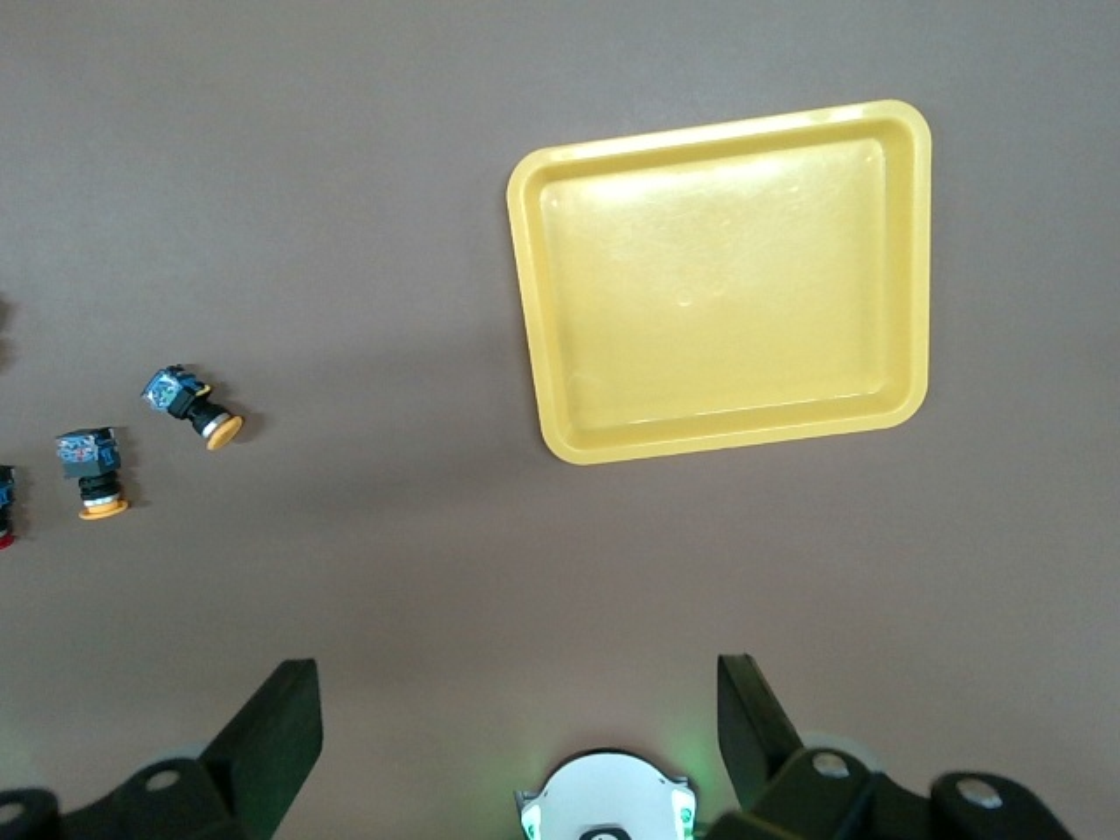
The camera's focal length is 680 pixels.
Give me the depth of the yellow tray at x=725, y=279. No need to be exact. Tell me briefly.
Measured from the camera, the yellow tray at x=725, y=279 is 58 cm away.

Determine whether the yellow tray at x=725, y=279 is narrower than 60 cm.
yes

